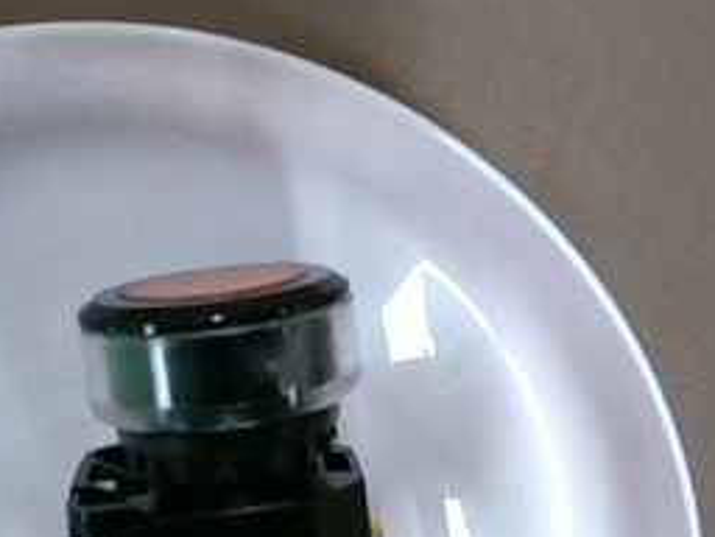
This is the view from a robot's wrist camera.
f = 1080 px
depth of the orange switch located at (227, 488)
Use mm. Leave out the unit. 130
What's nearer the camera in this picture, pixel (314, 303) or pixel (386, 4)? pixel (314, 303)
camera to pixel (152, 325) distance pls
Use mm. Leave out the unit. 127
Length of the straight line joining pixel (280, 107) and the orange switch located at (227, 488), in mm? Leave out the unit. 59
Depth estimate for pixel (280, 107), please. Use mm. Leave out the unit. 162
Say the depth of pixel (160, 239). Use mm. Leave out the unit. 168
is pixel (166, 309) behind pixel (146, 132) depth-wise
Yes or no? No
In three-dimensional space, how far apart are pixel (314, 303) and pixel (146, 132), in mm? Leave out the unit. 48
